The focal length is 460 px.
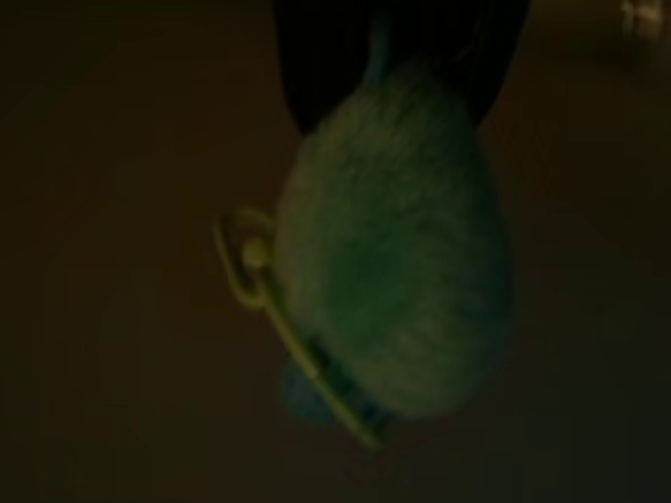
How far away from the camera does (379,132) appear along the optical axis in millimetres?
68

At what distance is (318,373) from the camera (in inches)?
3.02

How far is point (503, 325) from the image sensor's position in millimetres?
75

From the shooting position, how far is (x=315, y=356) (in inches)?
3.04

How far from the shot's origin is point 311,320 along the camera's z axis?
7.6cm

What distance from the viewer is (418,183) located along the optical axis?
6.7 cm

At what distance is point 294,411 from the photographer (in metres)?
0.09

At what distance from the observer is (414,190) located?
0.220 ft

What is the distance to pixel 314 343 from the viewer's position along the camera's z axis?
0.08 m
